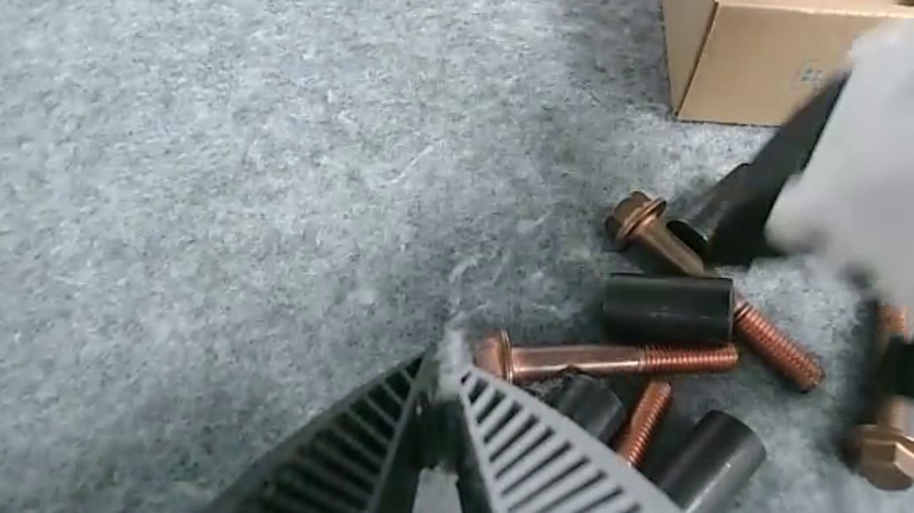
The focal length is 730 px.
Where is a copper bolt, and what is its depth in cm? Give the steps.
Pixel: (512, 363)
Opposite edges: (474, 355), (725, 370)
Apparent size = √((725 - 474)² + (370 - 355)²) = 251 px
True size ≈ 6.9 cm
Depth = focal length × true size / apparent size = 730 × 6.9 / 251 = 20.1 cm
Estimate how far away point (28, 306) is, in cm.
21.3
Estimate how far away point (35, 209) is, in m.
0.231
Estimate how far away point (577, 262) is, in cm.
22.5
